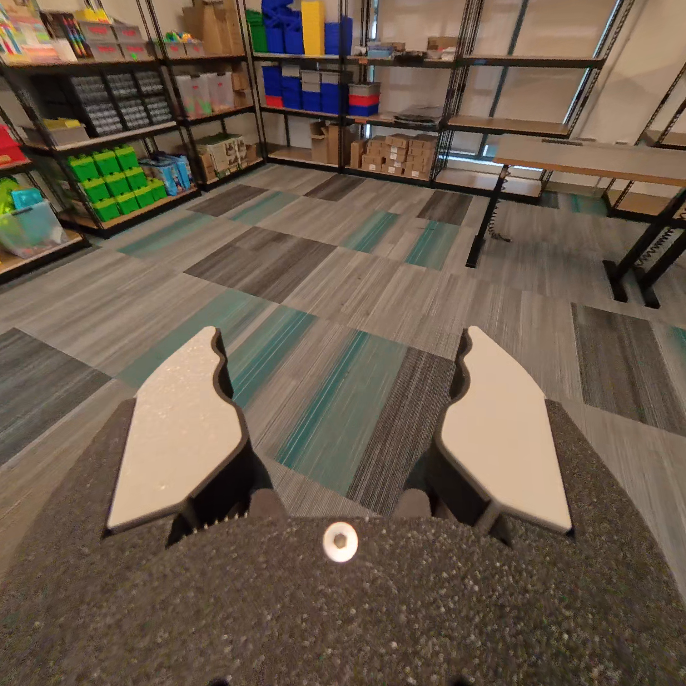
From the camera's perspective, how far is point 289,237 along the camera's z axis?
8.750ft

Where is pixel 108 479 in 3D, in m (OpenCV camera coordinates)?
(-0.051, 0.030, 0.062)

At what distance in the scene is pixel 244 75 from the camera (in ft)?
11.426

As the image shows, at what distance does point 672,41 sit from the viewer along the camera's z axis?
2.556 meters

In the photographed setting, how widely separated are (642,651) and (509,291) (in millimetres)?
2423

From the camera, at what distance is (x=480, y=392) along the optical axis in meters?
0.085

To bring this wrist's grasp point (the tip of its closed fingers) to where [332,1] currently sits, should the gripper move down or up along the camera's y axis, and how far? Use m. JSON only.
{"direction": "up", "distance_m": 3.525}

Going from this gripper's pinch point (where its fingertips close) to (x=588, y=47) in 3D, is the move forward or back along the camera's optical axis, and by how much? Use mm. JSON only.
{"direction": "forward", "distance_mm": 2630}

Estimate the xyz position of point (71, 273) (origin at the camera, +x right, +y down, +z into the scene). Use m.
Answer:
(-2.096, -0.540, 2.226)

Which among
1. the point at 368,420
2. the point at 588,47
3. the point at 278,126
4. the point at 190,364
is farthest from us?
the point at 278,126

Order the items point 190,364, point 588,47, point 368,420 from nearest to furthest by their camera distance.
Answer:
1. point 190,364
2. point 368,420
3. point 588,47

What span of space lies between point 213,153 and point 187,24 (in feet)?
4.153

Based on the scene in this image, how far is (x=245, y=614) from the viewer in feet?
0.136

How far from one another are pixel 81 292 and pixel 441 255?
2.767 m

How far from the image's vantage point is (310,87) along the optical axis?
3.501 m

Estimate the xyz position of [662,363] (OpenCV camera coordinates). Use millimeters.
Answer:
(1832, 116, 1648)

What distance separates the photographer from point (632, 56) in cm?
270.1

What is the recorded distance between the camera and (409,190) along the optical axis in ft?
11.619

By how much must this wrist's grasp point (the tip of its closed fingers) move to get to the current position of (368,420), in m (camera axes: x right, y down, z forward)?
(0.122, 0.382, 1.235)

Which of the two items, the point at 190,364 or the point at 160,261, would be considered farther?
the point at 160,261

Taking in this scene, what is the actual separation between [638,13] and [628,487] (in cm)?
402.4

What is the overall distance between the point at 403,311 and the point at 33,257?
2.816 metres

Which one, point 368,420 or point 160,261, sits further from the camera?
point 160,261

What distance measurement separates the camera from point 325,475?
3.940ft

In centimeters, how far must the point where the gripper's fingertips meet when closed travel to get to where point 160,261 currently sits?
274.2

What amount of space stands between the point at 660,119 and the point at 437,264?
291.0cm

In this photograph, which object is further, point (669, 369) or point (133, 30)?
point (133, 30)
